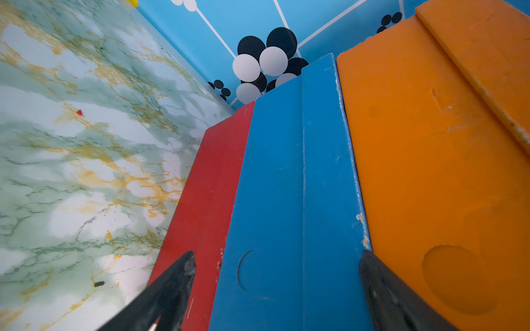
Q1. Along the approach direction, how far must the gripper still advance to reach the red box at pixel x=201, y=186 (m)?
A1. 0.149 meters or so.

Q2. Is the orange box at pixel x=430, y=143 within a radius of 0.2 meters around the gripper fingertips? Reply YES or NO.
A2. YES.

Q3. How far across, left or right, is the red box at pixel x=201, y=186 from the jaws (m)?
A3. Looks like 0.101 meters to the left.

